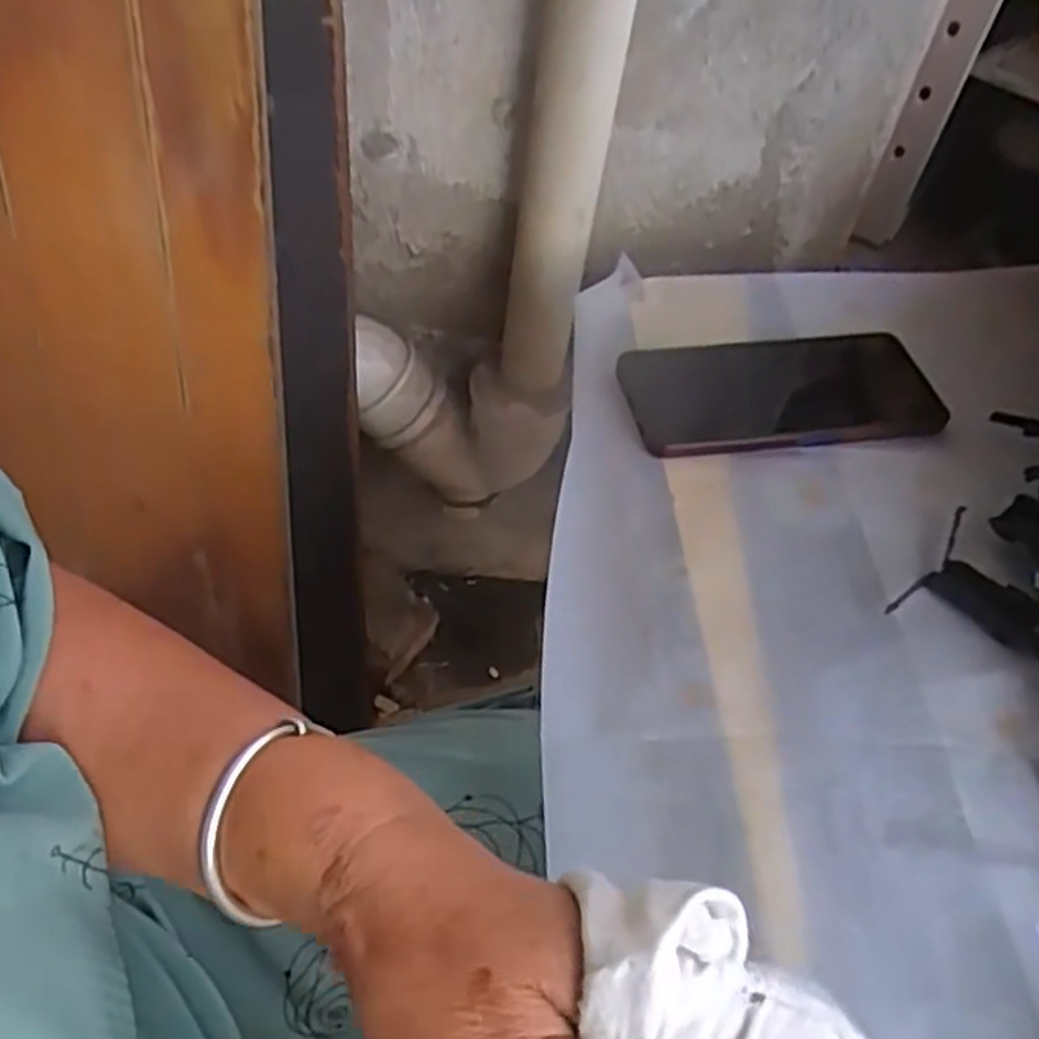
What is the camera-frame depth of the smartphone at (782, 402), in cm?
51.2
